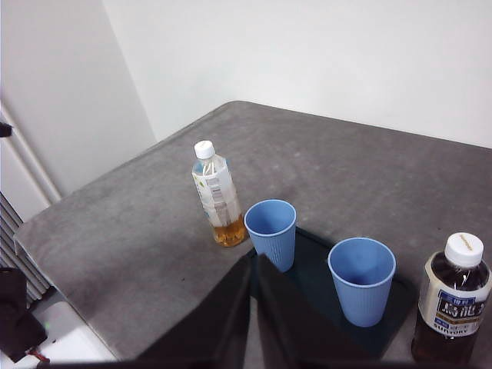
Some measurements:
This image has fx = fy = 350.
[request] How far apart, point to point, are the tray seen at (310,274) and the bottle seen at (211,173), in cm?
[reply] The distance is about 23.6 centimeters.
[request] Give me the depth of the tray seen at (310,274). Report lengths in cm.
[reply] It's roughly 57.5 centimeters from the lens.
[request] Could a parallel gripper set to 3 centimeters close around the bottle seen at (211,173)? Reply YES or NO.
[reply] NO
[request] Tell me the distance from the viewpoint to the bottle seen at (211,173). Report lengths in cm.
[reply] 57.7 centimeters or so.
